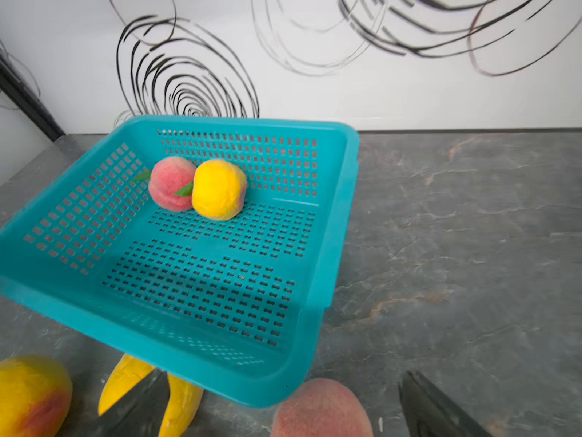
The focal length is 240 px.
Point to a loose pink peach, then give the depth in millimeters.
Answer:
(320, 408), 162 millimeters

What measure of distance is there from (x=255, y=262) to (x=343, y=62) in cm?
33.9

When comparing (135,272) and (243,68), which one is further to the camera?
(243,68)

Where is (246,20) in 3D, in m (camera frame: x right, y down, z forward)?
(-0.074, -0.302, 0.396)

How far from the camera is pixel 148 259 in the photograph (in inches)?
13.13

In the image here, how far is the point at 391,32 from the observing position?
1.214ft

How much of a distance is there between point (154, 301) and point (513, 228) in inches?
17.20

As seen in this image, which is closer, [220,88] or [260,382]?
[260,382]

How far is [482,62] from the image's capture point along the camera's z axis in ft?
1.22

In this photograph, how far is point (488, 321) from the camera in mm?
239

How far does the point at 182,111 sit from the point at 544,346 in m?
0.65

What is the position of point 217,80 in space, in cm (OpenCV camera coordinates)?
(-14.6, -25.3, 47.7)

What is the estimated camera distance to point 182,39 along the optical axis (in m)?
0.44

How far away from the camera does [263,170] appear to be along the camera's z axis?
34.6 cm

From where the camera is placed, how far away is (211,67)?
0.46 metres

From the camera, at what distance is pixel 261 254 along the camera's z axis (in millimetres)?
318

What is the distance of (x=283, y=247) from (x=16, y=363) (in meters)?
0.27

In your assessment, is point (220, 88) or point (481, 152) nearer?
point (481, 152)
